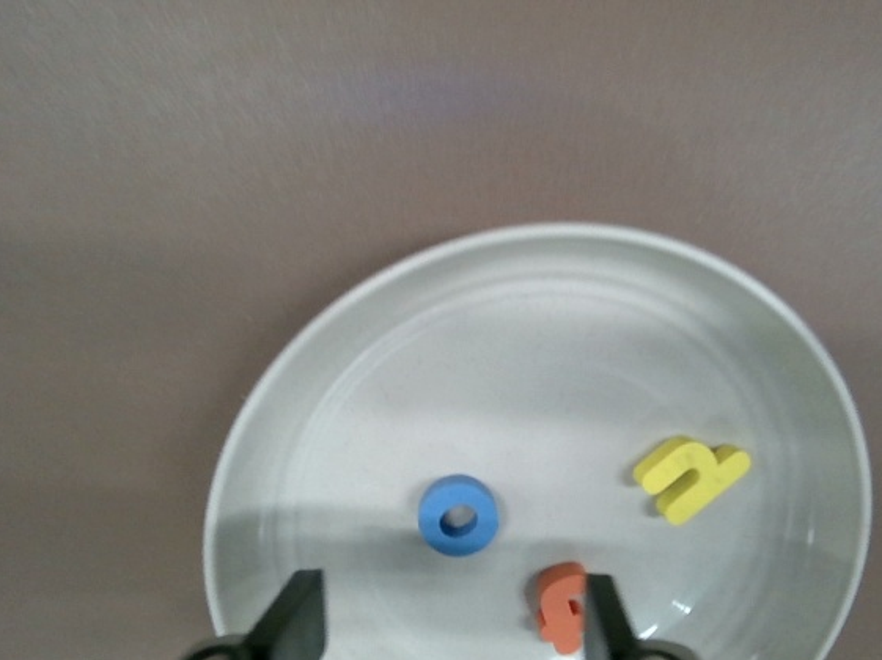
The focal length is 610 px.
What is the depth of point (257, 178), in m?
0.168
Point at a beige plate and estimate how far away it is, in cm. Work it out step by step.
Position in the image: (540, 340)
Opposite edges: (206, 587), (849, 393)
Size in the image = sqrt((849 - 206)^2 + (587 - 393)^2) = 672 px
Physical size: about 19.0 cm
Distance = focal length * physical size / size in the image = 610 * 19.0 / 672 = 17.2 cm
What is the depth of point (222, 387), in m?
0.182
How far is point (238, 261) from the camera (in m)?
0.173
